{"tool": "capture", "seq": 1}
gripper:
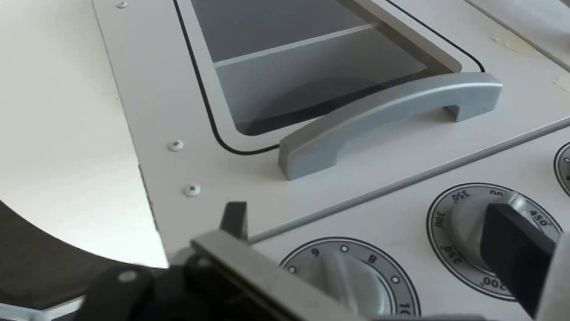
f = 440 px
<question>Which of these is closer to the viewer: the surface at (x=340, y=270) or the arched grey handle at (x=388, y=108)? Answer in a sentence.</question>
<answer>Weighing the surface at (x=340, y=270) against the arched grey handle at (x=388, y=108) for camera distance, the nearer is the surface at (x=340, y=270).</answer>
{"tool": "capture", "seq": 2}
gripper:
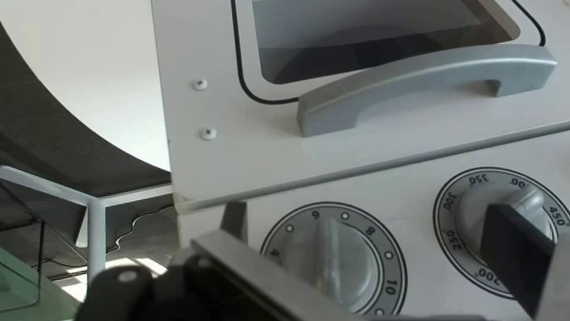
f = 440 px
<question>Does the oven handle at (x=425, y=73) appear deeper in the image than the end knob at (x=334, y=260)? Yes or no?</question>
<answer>yes</answer>
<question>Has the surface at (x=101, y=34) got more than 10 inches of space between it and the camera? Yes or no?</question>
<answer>yes</answer>
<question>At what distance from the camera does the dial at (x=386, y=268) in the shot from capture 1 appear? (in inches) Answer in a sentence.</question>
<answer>The distance from the camera to the dial at (x=386, y=268) in the shot from capture 1 is 7.2 inches.</answer>
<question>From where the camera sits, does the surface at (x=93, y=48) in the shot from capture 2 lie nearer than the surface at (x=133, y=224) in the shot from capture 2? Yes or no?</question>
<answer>yes</answer>
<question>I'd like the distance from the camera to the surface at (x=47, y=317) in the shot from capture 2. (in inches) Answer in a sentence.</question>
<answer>Looking through the camera, the surface at (x=47, y=317) in the shot from capture 2 is about 85.0 inches away.</answer>
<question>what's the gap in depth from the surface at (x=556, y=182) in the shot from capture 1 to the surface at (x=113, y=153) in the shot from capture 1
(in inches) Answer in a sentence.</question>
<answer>The offset in depth of the surface at (x=113, y=153) in the shot from capture 1 relative to the surface at (x=556, y=182) in the shot from capture 1 is 14.4 inches.</answer>
